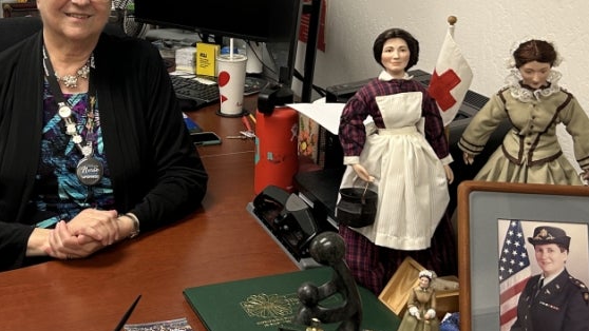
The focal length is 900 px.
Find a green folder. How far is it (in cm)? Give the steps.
Pixel: (269, 309)
Edges: (198, 314), (385, 307)
Size in pixels = sqrt((385 - 198)^2 + (314 - 307)^2) = 187 px
Physical size ≈ 30.1 cm
Depth = focal length * physical size / size in pixels = 900 * 30.1 / 187 = 144.9 cm
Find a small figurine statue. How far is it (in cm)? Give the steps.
Pixel: (534, 124)
Edges: (518, 42), (544, 181)
Size in pixels = sqrt((544 - 518)^2 + (181 - 42)^2) = 141 px
Physical size ≈ 21.9 cm
Depth = focal length * physical size / size in pixels = 900 * 21.9 / 141 = 139.8 cm
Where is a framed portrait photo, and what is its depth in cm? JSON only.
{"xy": [546, 284], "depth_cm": 131.3}
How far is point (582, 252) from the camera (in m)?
1.318
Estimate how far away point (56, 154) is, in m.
1.878
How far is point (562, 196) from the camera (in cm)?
134.0
